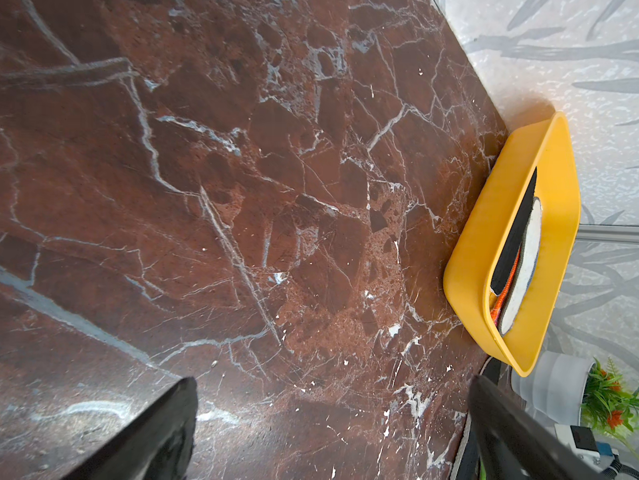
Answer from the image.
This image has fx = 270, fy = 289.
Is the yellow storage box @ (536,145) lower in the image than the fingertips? no
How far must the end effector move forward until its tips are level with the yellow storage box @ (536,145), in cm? 33.7
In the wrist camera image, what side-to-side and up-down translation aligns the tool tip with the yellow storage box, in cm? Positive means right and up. 29.0, 2.5
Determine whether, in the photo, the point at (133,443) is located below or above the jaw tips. below
